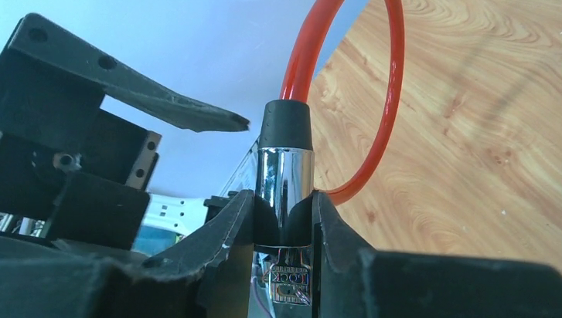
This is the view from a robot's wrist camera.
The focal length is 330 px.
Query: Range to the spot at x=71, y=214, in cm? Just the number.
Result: 18.7
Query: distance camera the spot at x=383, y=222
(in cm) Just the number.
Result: 41.3
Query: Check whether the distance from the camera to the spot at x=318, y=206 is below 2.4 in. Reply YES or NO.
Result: NO
